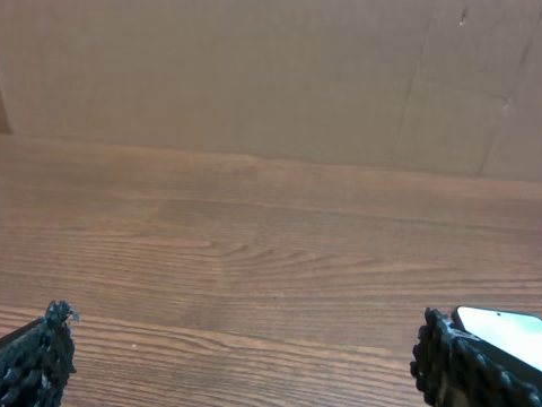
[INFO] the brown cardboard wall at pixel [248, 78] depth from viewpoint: 56.9 cm
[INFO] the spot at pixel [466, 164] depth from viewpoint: 61.8 cm
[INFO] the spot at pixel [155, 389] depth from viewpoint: 25.2 cm
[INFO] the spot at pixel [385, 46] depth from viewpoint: 54.0 cm
